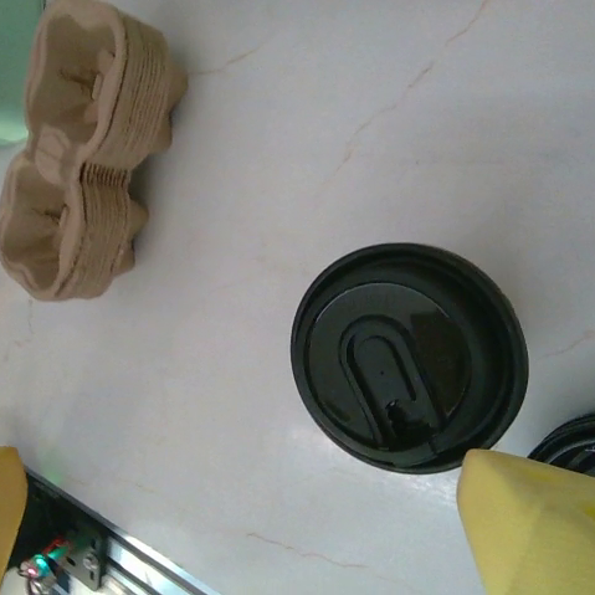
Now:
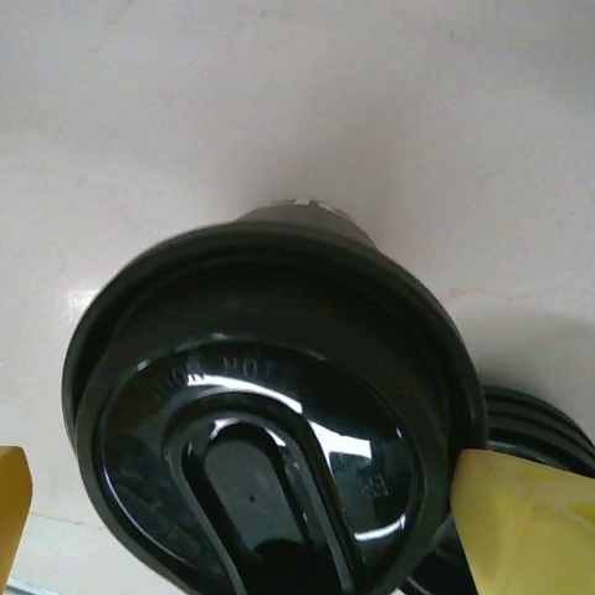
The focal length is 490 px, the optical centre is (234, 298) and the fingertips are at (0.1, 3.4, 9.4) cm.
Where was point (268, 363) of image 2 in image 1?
[383, 296]
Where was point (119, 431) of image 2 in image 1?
[315, 345]
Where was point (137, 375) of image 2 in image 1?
[324, 312]
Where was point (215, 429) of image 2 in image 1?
[362, 337]
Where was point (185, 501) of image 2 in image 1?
[348, 381]
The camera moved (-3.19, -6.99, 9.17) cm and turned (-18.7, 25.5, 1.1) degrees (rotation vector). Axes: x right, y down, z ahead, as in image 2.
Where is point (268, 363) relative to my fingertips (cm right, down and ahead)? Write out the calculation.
In image 1: (383, 296)
Lens distortion: small
Without the rotation = (383, 296) rotated by (18.7, -25.5, -1.1) degrees = (158, 129)
Shift in y = 129 - 363 = -234 px
Pixels from centre = 129 - 298 = -169 px
Depth = (focal length × move down - pixels from centre × move ahead) / shift = (490 × (-6.99) - (-169) × 9.17) / (-234) = (-3425.1 - (-1549.73)) / (-234) = -1875.37 / (-234) = 8.0 cm
Right of the camera = (x - centre x) × depth / focal length = (268 - 234) × 8.0 / 490 = 0.6 cm
Down from the camera = (y - centre y) × depth / focal length = (363 - 298) × 8.0 / 490 = 1.1 cm
Offset = (right, down, depth) - fingertips = (0.6, 1.1, 8.0) - (0.1, 3.4, 9.4) = (0.5, -2.3, -1.4) cm
Between the fingers? no
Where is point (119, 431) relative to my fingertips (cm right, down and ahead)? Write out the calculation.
In image 1: (315, 345)
Lens distortion: small
Without the rotation = (315, 345) rotated by (18.7, -25.5, -1.1) degrees = (89, 180)
Shift in y = 180 - 431 = -251 px
Pixels from centre = 180 - 298 = -118 px
Depth = (focal length × move down - pixels from centre × move ahead) / shift = (490 × (-6.99) - (-118) × 9.17) / (-251) = (-3425.1 - (-1082.06)) / (-251) = -2343.04 / (-251) = 9.3 cm
Right of the camera = (x - centre x) × depth / focal length = (119 - 234) × 9.3 / 490 = -2.2 cm
Down from the camera = (y - centre y) × depth / focal length = (431 - 298) × 9.3 / 490 = 2.5 cm
Offset = (right, down, depth) - fingertips = (-2.2, 2.5, 9.3) - (0.1, 3.4, 9.4) = (-2.3, -0.9, -0.1) cm
Between the fingers? maybe
